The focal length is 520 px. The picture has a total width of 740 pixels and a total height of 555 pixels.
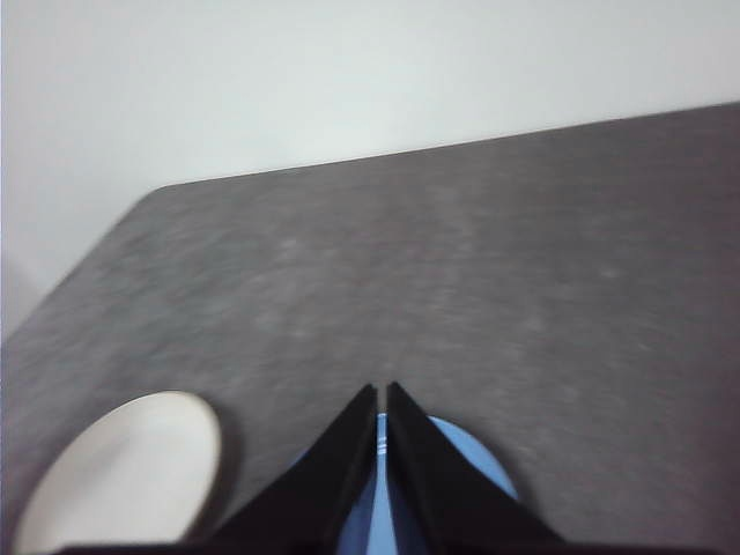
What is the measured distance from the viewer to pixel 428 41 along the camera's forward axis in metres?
0.662

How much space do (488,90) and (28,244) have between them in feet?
3.981

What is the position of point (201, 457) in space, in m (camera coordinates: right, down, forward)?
(-0.161, 0.165, 0.475)

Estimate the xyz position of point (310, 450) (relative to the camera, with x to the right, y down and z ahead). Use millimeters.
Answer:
(-12, 30, 90)

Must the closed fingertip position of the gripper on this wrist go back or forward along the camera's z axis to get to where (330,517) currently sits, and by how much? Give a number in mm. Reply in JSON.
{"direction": "back", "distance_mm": 52}

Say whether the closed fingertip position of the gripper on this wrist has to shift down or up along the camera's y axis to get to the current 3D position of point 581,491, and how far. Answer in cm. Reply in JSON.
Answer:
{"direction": "down", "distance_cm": 12.0}

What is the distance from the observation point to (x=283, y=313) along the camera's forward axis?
0.609 metres

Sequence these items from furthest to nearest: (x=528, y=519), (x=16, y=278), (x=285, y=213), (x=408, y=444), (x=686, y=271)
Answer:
(x=16, y=278) > (x=285, y=213) > (x=686, y=271) > (x=408, y=444) > (x=528, y=519)

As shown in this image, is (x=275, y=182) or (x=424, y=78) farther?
(x=275, y=182)

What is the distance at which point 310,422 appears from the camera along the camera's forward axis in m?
0.483

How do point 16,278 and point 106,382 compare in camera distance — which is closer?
point 106,382

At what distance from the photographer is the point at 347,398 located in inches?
19.20

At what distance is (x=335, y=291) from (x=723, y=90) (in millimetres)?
503

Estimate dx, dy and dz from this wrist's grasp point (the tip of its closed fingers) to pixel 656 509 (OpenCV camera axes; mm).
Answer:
(178, 122, 216)

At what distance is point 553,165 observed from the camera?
644 millimetres

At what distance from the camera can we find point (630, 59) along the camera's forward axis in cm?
60.5

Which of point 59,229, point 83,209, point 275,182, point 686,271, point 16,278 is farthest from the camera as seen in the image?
point 16,278

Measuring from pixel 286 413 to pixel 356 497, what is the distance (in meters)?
0.430

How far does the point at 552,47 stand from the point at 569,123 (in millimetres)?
105

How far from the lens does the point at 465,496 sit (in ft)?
0.248

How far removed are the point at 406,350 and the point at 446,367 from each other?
0.156 feet

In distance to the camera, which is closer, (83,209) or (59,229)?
(83,209)

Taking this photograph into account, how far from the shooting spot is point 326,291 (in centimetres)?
61.2

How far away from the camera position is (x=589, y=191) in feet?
1.928

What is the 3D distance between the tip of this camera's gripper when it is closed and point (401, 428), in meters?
0.026

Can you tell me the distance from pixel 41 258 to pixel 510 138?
48.71 inches

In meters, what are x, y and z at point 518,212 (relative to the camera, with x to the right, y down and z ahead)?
(0.161, -0.073, 0.602)
